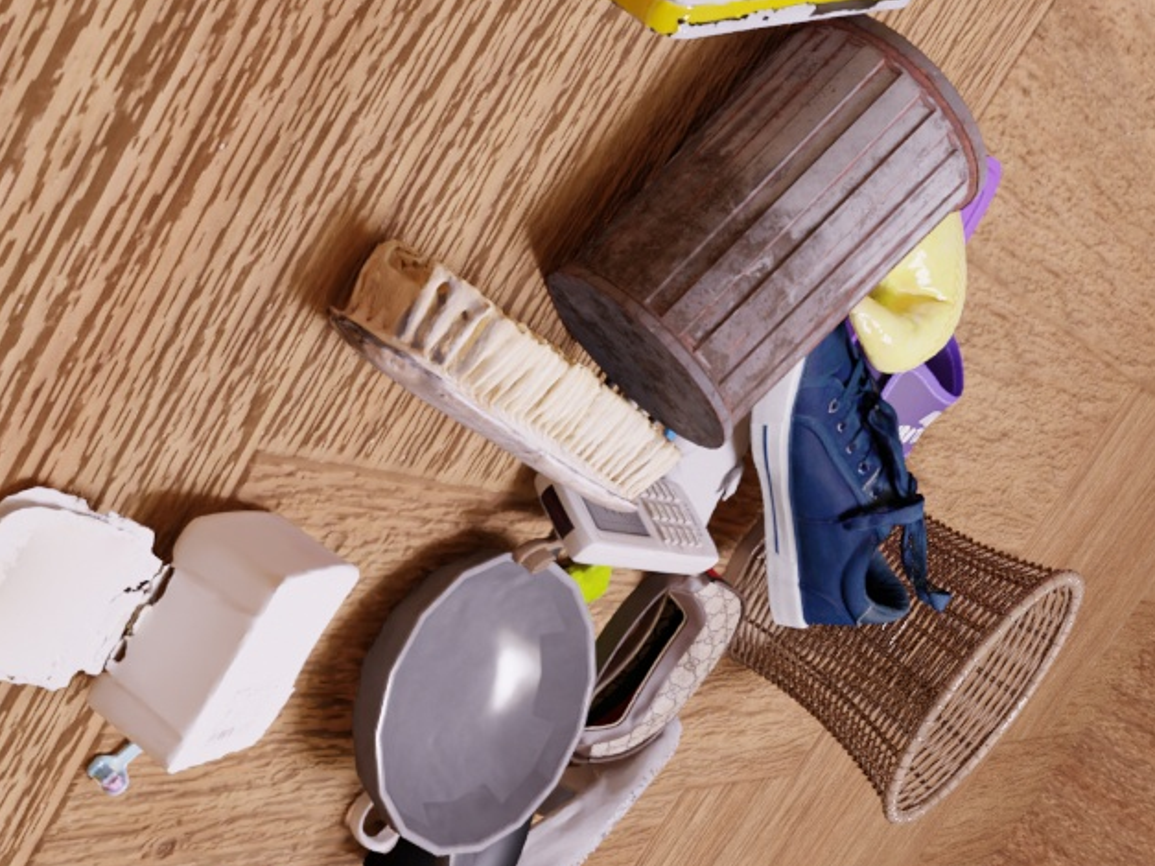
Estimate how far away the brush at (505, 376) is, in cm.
82.1
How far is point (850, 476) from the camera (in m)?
1.01
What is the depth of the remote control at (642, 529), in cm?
98.7
